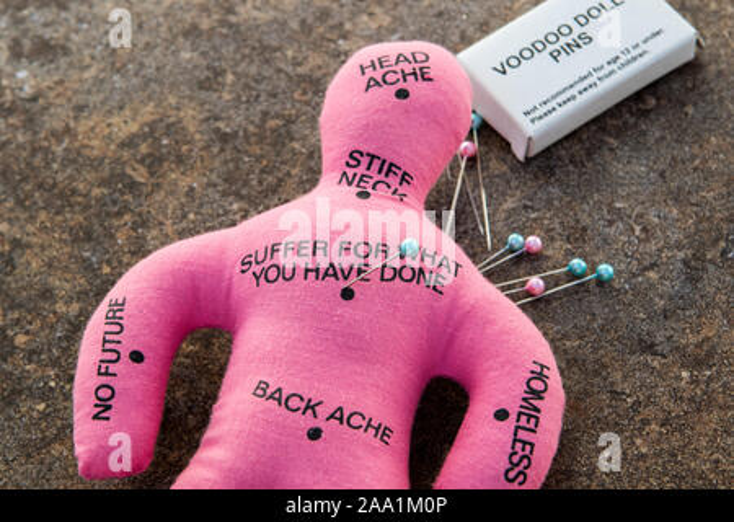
Input: Give me the depth of the point at (418, 278).
Output: Estimated at 23.5 cm.
Input: For this image, determine the depth of the pin with blue head at (597, 274).
Output: I'd say 26.9 cm.
Input: Say how far the pin with pink head at (526, 250) is from the pin with blue head at (597, 274).
Output: Estimated: 1.6 cm.
Input: Distance of the point at (584, 4) relative to the point at (268, 72)?
Output: About 7.6 cm.
Input: What's the camera's distance to the pin with pink head at (526, 250)?
Output: Roughly 27.3 cm.
Input: Can you tell if the point at (713, 343) is more than 40 cm away from the camera? Reply YES or NO.
Output: NO
Input: Estimate the distance from the camera to the point at (584, 4).
Output: The camera is 28.8 cm from the point at (584, 4).
Input: Find the distance between the point at (268, 72) and the camera.
Output: Close to 29.9 cm.
